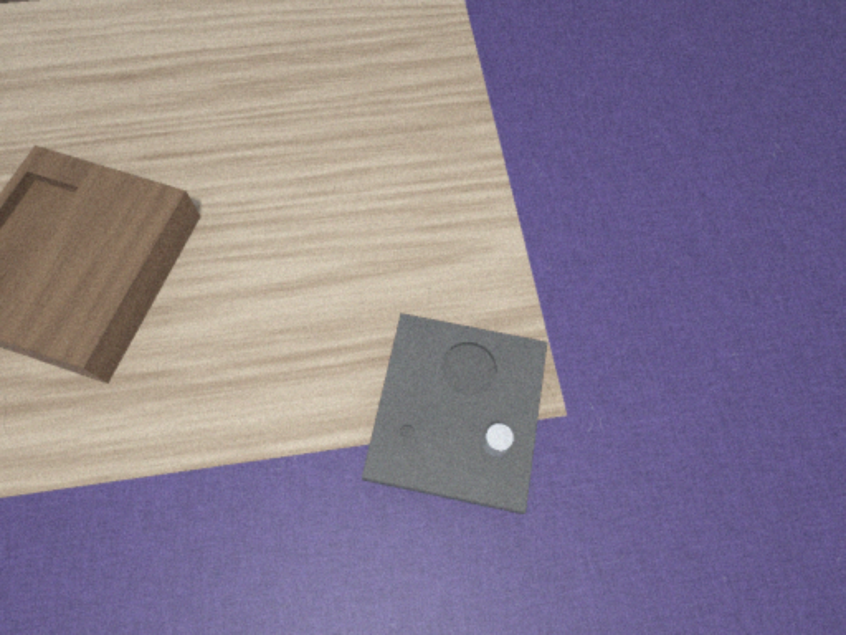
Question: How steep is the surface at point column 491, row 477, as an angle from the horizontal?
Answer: ~0 degrees

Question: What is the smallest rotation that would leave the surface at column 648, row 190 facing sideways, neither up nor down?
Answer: ~90 degrees

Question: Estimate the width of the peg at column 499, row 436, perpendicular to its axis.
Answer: ~13mm

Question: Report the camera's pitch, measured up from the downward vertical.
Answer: ~23 degrees

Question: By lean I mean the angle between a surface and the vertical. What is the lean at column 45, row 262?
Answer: ~90 degrees

